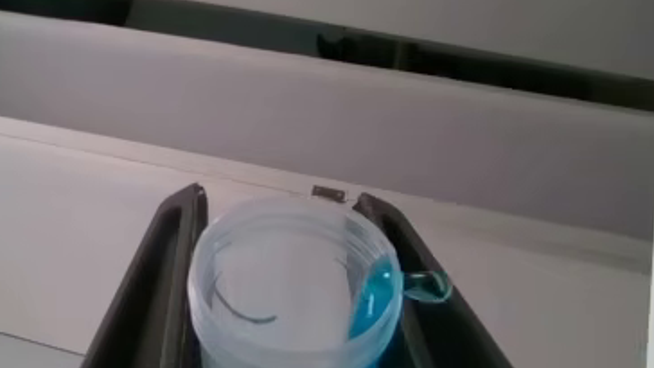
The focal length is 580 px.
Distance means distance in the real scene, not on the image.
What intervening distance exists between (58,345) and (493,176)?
845 mm

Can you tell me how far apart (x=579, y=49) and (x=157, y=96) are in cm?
94.7

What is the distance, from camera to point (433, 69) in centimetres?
147.9

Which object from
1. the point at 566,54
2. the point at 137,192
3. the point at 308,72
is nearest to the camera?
the point at 137,192

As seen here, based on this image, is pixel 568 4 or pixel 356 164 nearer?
pixel 356 164

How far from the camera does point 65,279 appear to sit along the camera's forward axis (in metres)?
0.929

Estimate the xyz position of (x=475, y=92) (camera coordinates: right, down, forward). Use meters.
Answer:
(0.228, -0.143, 0.996)

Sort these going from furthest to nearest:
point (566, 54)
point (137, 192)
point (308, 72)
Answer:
point (566, 54) > point (308, 72) > point (137, 192)

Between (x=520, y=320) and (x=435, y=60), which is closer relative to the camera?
(x=520, y=320)

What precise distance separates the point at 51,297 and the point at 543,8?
122.7 centimetres

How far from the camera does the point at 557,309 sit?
839 millimetres

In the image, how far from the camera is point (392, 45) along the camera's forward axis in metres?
1.457

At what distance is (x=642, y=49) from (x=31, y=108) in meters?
1.309

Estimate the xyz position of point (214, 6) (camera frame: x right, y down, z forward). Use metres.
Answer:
(-0.278, -0.434, 1.434)

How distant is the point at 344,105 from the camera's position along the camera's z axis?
101.5 cm

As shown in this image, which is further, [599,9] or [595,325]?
[599,9]

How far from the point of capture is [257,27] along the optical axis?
4.751ft

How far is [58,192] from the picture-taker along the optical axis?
2.749 ft

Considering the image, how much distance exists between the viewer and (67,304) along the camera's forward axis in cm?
96.0

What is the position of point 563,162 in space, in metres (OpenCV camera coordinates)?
(0.370, -0.031, 1.017)

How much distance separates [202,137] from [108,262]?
300mm

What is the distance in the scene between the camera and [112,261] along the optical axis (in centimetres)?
89.4

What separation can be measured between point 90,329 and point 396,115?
654 mm
